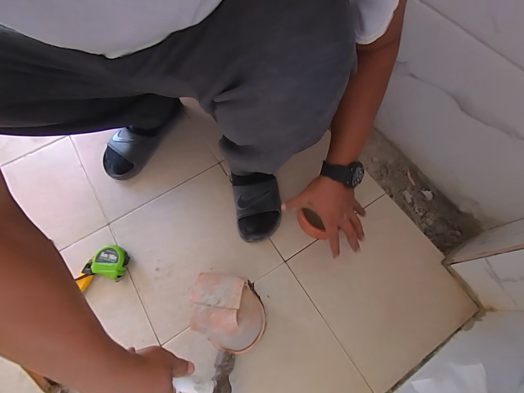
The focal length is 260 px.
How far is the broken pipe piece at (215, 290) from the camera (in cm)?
45.2
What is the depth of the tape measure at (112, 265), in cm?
55.9
